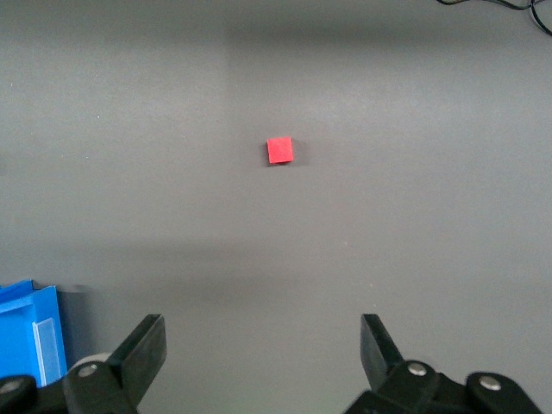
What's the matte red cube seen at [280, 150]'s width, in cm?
3.6 cm wide.
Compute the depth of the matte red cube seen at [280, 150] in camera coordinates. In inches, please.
Roughly 20.1 in.
